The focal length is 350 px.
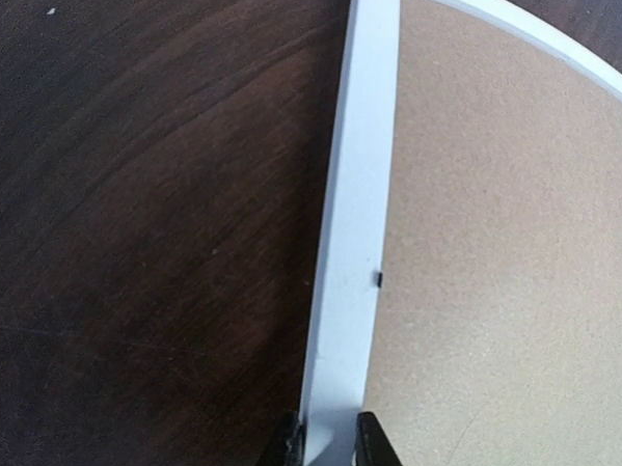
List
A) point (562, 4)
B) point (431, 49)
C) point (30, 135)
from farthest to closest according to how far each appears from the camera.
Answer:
1. point (562, 4)
2. point (431, 49)
3. point (30, 135)

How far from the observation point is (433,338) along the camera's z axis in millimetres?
106

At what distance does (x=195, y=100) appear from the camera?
0.10 meters

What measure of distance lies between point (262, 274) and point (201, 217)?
0.080 feet

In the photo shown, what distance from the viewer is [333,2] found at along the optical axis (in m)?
0.11

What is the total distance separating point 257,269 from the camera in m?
0.10

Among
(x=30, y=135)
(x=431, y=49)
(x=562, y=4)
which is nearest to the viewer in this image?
(x=30, y=135)

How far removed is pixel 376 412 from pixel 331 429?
0.02 metres

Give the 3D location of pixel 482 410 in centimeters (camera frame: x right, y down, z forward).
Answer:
(6.3, 6.6, 10.7)

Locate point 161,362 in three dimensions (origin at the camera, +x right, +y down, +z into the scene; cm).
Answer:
(-4.5, 3.8, 9.4)

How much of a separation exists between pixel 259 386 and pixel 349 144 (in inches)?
3.09

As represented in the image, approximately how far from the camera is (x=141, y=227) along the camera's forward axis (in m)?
0.10

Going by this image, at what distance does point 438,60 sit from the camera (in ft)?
0.39

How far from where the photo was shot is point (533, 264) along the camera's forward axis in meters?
0.12

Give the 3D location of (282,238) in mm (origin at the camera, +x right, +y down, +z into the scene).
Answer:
(-8, 2, 103)

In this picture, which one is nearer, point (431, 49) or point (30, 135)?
point (30, 135)

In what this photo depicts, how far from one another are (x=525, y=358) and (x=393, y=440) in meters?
0.06

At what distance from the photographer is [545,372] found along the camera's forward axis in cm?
11.4

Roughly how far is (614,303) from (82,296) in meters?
0.22

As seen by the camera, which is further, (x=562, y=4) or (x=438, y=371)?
(x=562, y=4)

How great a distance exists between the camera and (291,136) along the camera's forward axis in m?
0.11

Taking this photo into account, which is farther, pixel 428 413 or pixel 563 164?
pixel 563 164

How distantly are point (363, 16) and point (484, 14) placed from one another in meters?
0.07
